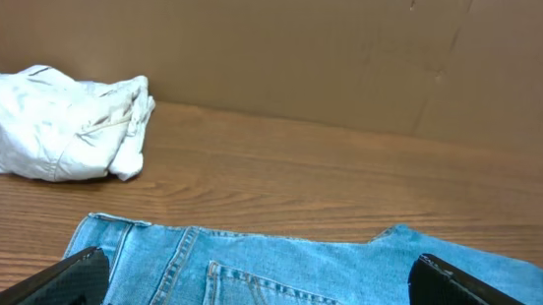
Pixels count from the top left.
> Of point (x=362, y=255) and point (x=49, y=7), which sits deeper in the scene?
Point (x=49, y=7)
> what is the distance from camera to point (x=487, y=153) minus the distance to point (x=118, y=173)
28.1 cm
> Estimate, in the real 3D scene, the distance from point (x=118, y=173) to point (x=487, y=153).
67.4 cm
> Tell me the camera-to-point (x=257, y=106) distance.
61.6 cm
